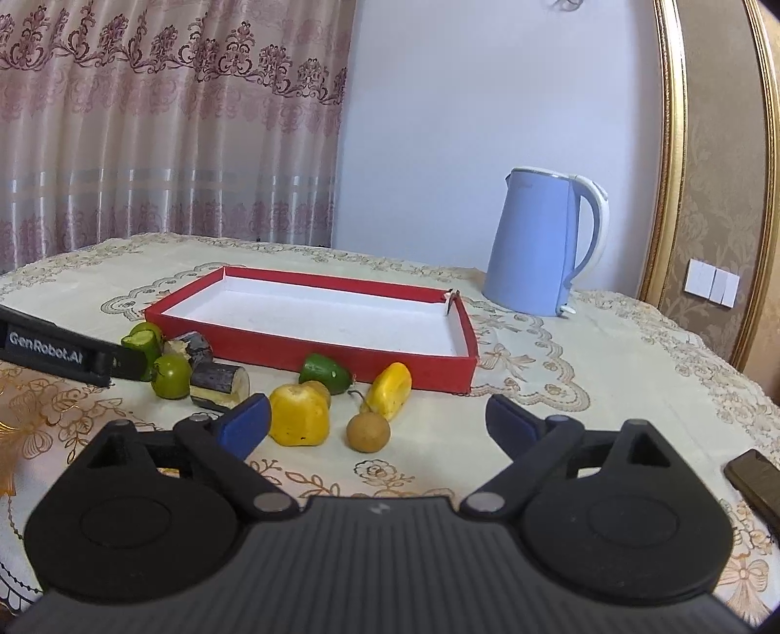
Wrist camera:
[request] A mislabeled point sits on the yellow fruit at [369, 427] although it was supposed to mark the blue kettle. Is the mistake an offset to the left or right?
[reply] left
[request] Is a small leftward camera yaw a good way to centre the blue kettle?
[reply] no
[request] Scanning the image from left to right, is the yellow fruit at [369, 427] passed before the green tomato at [171, 370]?
[reply] no
